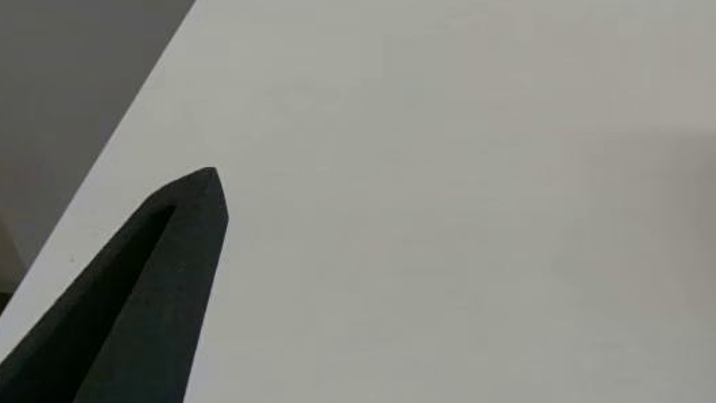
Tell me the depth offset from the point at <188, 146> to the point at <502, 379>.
Estimated -11.3 cm.

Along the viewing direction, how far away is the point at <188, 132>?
Estimated at 45.4 cm.

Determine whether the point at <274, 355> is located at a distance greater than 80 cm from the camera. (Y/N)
N

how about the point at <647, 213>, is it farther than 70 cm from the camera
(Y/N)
N

